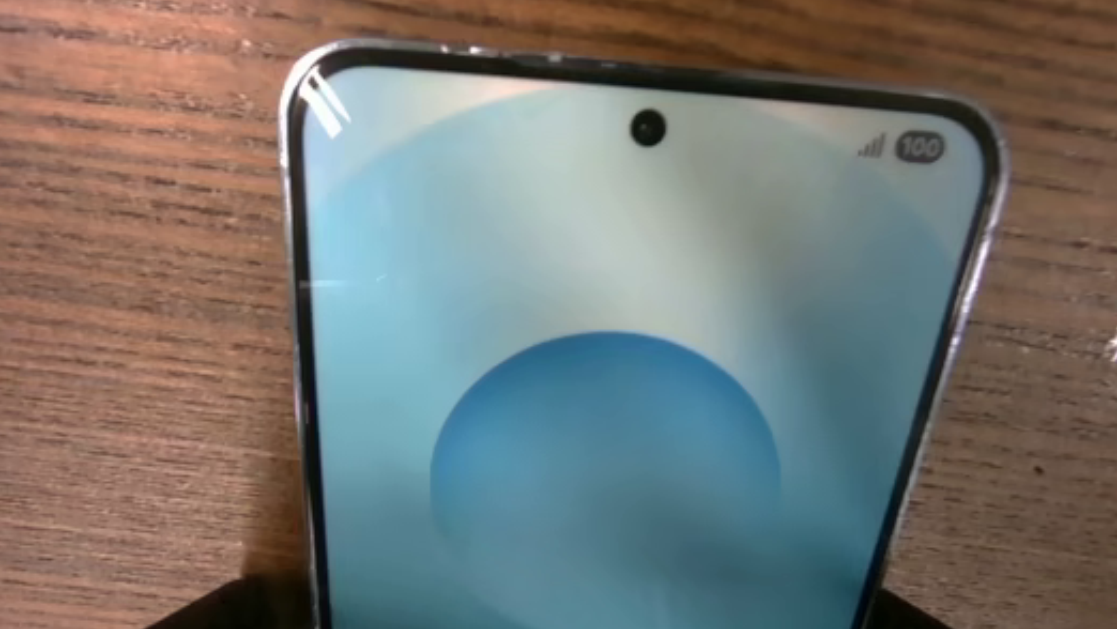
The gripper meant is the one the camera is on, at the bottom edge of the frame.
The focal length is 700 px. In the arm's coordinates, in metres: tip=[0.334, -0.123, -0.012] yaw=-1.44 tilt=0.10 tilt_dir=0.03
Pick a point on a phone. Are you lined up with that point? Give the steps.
Phone: at (636, 257)
Spot straight below the gripper: (560, 619)
Gap right in the picture ≈ 0.008 m
Gap up in the picture ≈ 0.050 m
Picture right, in the arm's axes = (cos(yaw), sin(yaw)) = (cos(-1.44), sin(-1.44)) = (0.130, -0.991)
Picture up, in the arm's axes = (-sin(yaw), cos(yaw)) = (0.991, 0.130)
Move = gap right × picture right + gap up × picture up = 0.008 × (0.130, -0.991) + 0.050 × (0.991, 0.130) = (0.051, -0.001) m
Target = tip + move = (0.334, -0.123) + (0.051, -0.001) = (0.385, -0.124) m
Distance to move = √(0.051² + (-0.001)²) = 0.051 m
Lined up (within 0.02 m)? 0.051 ≥ 0.02, so no
